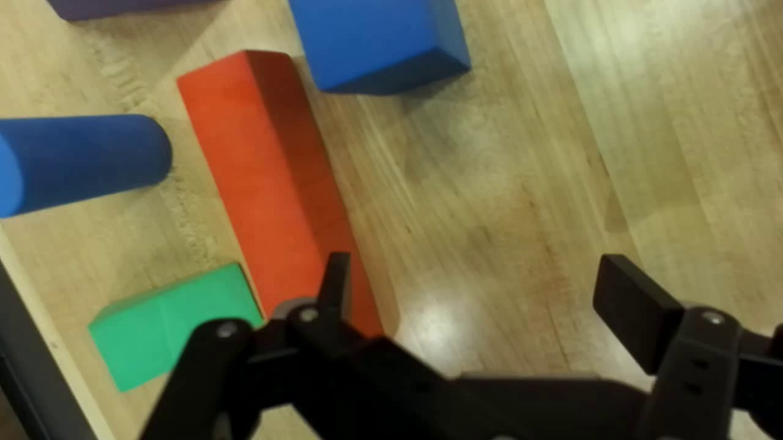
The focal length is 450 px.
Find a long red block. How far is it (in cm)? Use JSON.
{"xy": [263, 184], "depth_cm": 18.8}
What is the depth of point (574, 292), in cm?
20.0
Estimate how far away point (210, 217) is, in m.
0.24
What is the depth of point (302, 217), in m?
0.19
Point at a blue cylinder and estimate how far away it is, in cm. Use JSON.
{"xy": [86, 160], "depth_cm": 19.2}
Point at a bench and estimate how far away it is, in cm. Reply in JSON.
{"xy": [538, 184], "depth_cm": 19.3}
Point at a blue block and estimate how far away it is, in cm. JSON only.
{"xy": [373, 43], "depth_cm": 12.5}
